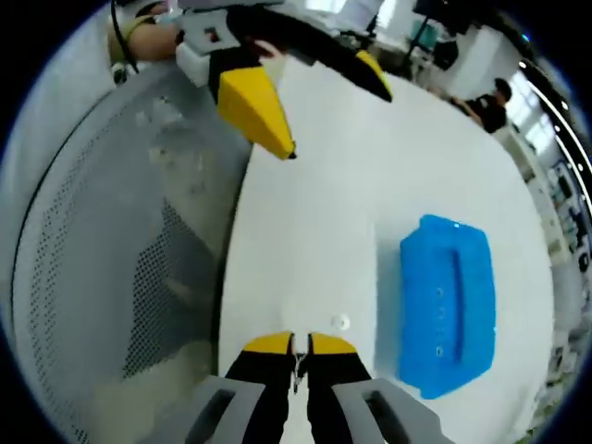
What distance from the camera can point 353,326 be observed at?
6.37 inches

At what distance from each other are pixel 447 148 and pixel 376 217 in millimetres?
301

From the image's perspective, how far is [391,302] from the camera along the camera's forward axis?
0.17m

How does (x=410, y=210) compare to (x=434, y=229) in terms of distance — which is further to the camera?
(x=410, y=210)

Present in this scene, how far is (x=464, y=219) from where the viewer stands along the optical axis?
0.23 m

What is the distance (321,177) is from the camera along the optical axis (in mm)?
219

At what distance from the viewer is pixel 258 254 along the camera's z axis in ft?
0.58

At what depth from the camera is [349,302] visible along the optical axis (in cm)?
17.1

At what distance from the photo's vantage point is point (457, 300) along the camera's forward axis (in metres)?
0.17

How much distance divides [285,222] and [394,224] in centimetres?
12.5

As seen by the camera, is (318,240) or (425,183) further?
(425,183)

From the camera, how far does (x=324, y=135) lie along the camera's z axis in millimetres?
247

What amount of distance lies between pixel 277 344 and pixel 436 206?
0.27 m

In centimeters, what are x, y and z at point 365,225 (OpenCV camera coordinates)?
(7.2, -1.2, 20.2)

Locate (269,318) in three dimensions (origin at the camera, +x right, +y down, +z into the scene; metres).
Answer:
(-0.025, 0.072, 0.158)

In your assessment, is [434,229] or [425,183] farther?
[425,183]

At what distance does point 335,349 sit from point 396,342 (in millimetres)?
120
